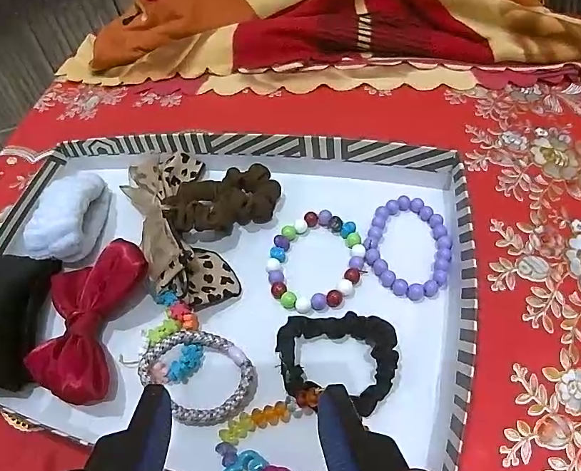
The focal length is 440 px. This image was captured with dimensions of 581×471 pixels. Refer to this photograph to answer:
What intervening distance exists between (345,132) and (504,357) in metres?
0.22

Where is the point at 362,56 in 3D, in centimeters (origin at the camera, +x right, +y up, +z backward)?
(7.7, 18.6, -42.6)

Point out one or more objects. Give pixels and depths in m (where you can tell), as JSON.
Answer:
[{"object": "red bow", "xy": [81, 323], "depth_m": 0.240}, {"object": "purple bead bracelet", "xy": [409, 248]}, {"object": "multicolour bead bracelet", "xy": [316, 262]}, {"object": "striped-rim white tray", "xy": [466, 237], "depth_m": 0.239}, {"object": "black scrunchie", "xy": [337, 355], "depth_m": 0.234}, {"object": "silver braided bangle", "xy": [198, 380]}]

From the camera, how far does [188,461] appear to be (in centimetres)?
20.3

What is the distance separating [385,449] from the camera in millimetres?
87

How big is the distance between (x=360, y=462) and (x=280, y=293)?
0.580 ft

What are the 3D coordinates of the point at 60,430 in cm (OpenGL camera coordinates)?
(-13.5, -11.5, -21.6)

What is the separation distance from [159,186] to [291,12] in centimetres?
28.9

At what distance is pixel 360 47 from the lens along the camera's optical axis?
0.42 m

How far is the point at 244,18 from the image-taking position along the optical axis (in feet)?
1.51

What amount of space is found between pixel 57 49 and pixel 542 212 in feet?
2.85

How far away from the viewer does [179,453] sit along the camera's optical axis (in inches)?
8.13

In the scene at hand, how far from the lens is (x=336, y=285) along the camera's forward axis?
0.26 meters

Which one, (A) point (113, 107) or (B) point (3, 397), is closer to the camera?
(B) point (3, 397)

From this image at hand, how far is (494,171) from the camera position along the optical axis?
315 millimetres

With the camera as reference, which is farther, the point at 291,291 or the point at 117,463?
the point at 291,291

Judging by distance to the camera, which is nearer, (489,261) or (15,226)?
(489,261)

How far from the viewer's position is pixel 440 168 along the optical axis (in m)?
0.29
